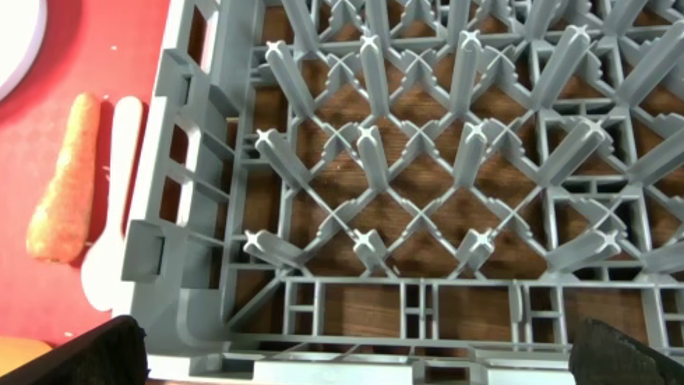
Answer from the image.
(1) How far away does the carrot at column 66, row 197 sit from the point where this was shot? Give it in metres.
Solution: The depth is 0.313 metres.
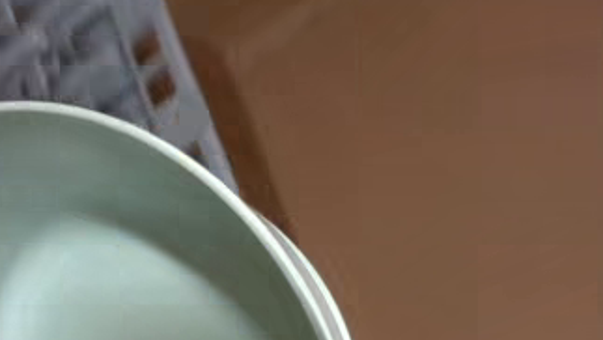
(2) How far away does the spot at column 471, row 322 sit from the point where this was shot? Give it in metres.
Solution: The depth is 0.552 metres.
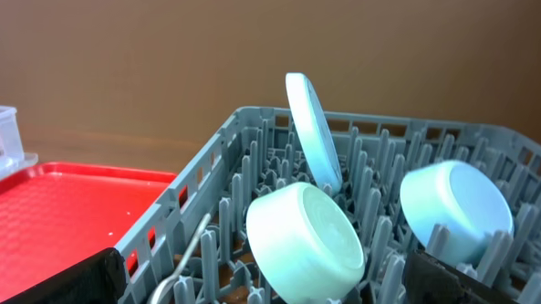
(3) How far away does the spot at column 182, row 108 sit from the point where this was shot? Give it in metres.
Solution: The depth is 0.631 metres.
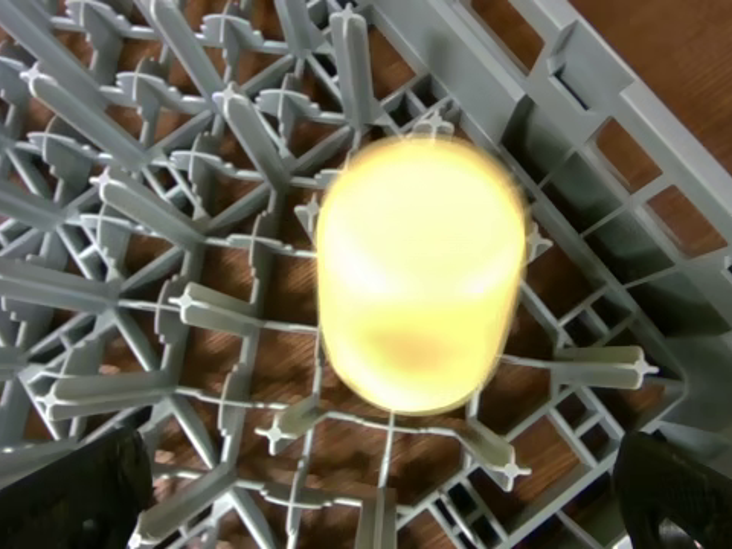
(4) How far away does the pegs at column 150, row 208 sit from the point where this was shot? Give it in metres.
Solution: The depth is 0.201 metres.
